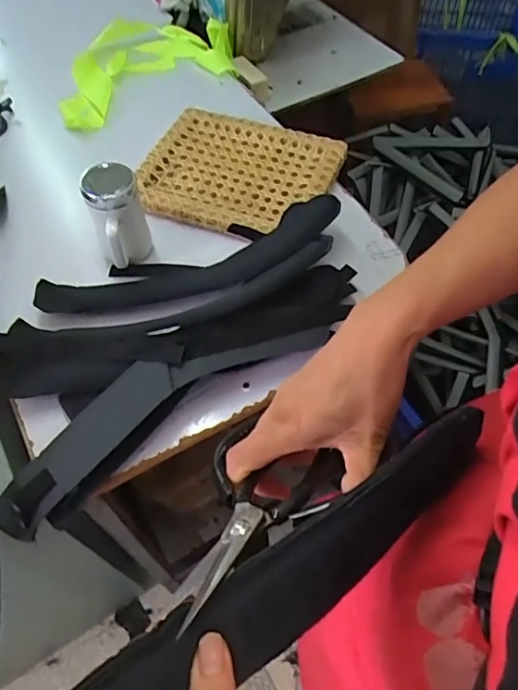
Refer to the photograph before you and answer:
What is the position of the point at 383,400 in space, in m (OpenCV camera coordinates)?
(0.077, 0.034, 0.319)

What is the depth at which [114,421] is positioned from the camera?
24.05 inches

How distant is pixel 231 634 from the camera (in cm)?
27.2

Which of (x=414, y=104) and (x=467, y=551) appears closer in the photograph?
(x=467, y=551)

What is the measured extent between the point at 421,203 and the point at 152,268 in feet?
2.221

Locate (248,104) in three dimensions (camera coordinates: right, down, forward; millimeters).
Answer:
(-21, -465, 1001)

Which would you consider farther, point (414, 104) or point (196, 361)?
point (414, 104)

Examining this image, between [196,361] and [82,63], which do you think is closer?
[196,361]

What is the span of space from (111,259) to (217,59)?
550 millimetres

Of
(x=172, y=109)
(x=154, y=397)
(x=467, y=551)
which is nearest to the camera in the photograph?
(x=467, y=551)

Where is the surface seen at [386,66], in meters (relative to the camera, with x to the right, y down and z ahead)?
(0.304, -0.666, 1.234)

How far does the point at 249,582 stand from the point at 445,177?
110.1 cm

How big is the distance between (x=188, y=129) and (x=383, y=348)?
0.740m

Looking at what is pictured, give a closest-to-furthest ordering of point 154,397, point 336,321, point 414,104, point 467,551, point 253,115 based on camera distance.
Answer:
point 467,551
point 154,397
point 336,321
point 253,115
point 414,104

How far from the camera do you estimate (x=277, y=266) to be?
71.8 centimetres

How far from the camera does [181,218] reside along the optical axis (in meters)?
0.821

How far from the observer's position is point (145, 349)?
64.8cm

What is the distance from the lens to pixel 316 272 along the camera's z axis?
28.57 inches

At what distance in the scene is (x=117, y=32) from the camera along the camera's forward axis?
110.1cm

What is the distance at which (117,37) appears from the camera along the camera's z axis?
3.656 ft

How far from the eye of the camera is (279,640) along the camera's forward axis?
0.297 metres

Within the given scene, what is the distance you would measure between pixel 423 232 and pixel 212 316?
594 mm

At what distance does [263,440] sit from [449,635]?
0.482ft
